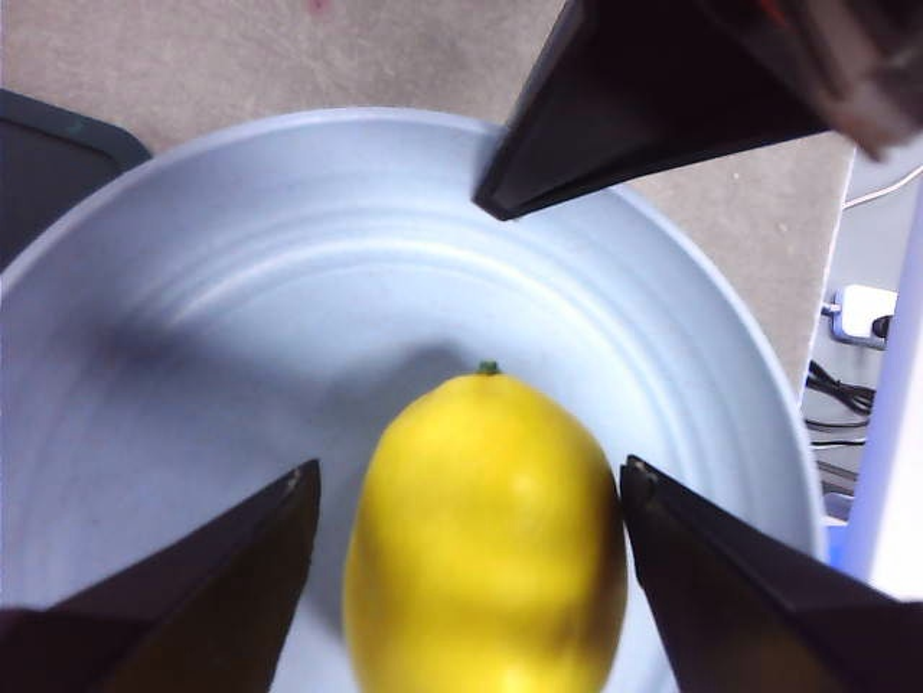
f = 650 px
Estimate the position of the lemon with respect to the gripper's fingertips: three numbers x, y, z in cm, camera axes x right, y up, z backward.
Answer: 0.2, -1.2, 2.2
